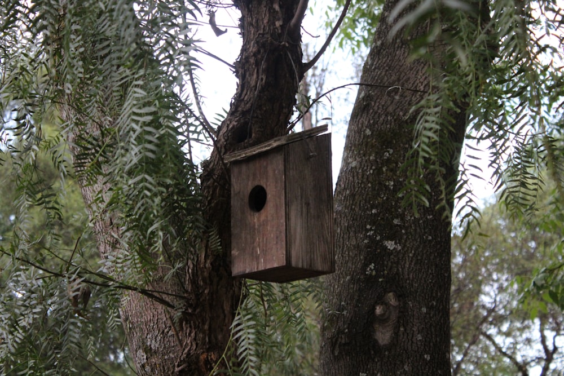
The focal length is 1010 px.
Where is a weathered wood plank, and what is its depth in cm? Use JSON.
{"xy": [274, 143], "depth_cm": 161.8}
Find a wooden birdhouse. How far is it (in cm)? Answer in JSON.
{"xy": [282, 208], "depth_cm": 160.8}
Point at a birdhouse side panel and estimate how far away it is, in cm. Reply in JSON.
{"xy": [311, 204], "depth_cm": 165.6}
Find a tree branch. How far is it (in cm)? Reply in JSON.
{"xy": [343, 87], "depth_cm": 177.2}
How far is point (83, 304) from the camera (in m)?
1.64
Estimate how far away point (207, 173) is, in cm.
169.9
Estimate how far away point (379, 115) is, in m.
2.24
